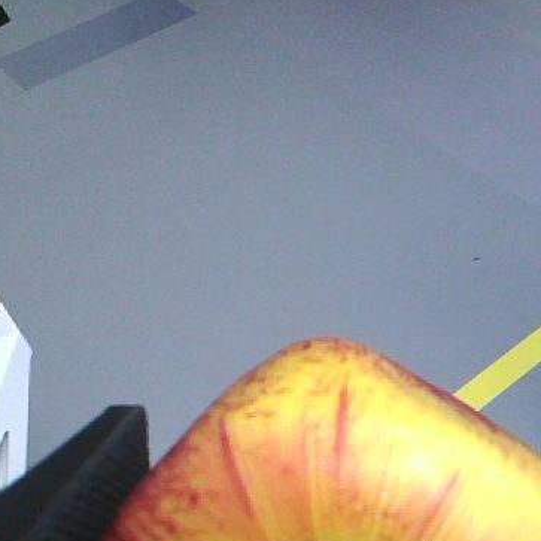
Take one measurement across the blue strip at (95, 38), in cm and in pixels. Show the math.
Actual span ≈ 60.3 cm
Edges: (10, 75), (179, 2)
Span in the image = sqrt((179 - 10)^2 + (75 - 2)^2) = 184 px
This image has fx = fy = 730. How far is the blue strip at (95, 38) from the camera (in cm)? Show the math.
Distance = focal length * actual span / span in the image = 730 * 60.3 / 184 = 239.2 cm
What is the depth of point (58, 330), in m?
1.552
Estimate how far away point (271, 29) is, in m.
2.336
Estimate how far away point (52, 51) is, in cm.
237.4
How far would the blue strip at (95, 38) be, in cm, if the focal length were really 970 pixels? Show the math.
Distance = focal length * actual span / span in the image = 970 * 60.3 / 184 = 317.9 cm
